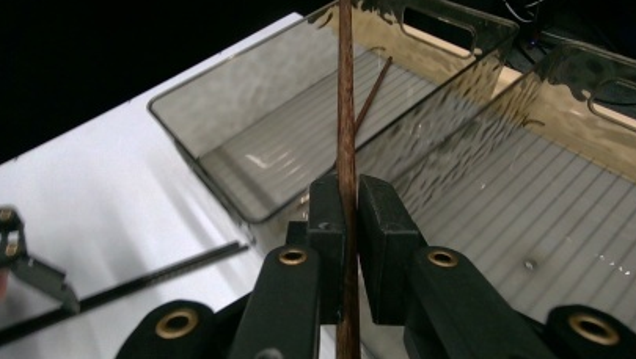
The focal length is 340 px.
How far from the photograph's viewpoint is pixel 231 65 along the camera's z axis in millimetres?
292

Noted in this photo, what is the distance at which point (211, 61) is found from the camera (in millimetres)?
424

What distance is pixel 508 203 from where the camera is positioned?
256 millimetres

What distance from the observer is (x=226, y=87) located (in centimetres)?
30.2

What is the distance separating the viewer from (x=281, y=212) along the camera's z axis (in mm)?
186

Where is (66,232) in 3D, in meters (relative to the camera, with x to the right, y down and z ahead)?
(-0.217, 0.046, 0.290)

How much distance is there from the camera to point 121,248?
27.4 cm

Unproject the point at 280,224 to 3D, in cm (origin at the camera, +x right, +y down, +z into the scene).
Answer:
(-2.1, 2.6, 19.4)

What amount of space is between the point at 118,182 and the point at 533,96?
0.37m

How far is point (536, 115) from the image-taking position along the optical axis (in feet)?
0.95

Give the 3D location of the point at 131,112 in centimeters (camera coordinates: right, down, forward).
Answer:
(-21.2, -7.6, 38.1)

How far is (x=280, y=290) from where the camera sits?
2.31 inches

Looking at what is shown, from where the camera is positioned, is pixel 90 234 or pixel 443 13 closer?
pixel 90 234

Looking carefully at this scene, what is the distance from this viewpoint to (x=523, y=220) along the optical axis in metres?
0.25

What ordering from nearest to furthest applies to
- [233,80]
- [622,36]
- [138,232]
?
1. [138,232]
2. [233,80]
3. [622,36]

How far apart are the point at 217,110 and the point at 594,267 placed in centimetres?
30.8

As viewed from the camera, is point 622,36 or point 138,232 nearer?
point 138,232

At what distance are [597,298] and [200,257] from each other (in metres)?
0.27

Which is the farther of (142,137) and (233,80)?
(142,137)

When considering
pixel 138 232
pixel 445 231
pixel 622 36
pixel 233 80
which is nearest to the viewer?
pixel 445 231

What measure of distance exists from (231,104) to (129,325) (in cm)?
19.7

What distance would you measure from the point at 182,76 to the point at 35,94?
27.5 centimetres

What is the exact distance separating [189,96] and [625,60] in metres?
0.32
